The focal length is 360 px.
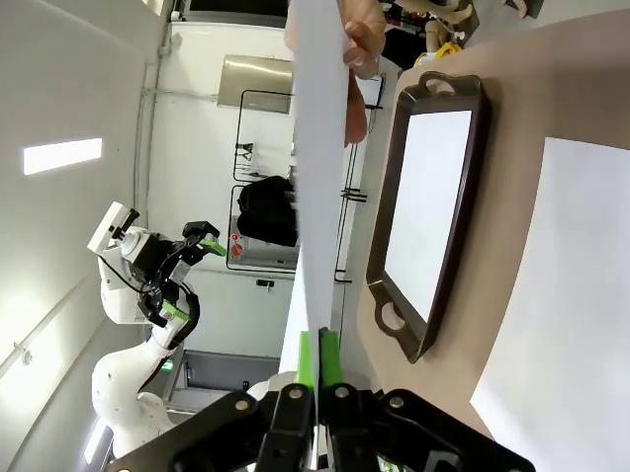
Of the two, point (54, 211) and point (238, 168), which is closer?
point (54, 211)

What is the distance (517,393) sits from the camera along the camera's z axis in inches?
10.85

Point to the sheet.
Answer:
[317,178]

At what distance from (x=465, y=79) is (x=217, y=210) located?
404.8 centimetres

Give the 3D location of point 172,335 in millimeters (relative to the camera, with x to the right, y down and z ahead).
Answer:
(-290, 200, 665)

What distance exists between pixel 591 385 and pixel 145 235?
0.532m

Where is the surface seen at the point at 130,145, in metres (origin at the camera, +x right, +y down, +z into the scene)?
(-2.006, -0.994, 3.429)

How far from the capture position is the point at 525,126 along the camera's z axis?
304 mm

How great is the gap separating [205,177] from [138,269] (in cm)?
381.3

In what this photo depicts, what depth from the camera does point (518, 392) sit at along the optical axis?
27.4 centimetres

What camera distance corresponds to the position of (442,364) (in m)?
0.430

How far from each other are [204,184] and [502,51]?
4059 mm

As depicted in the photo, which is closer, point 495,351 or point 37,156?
point 495,351

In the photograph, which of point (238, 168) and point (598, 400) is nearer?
point (598, 400)

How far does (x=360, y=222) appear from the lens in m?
4.116

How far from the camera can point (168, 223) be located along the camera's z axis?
4.182m

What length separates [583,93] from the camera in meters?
0.220

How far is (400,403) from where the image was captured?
94mm
